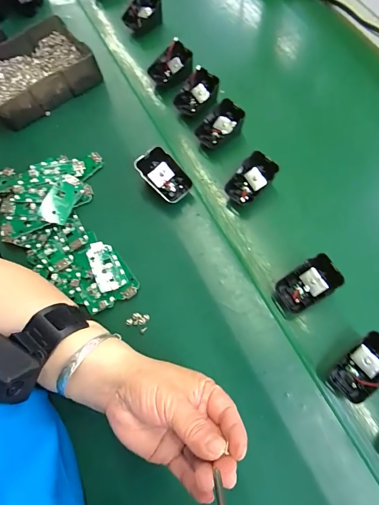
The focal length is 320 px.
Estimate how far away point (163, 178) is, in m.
0.392
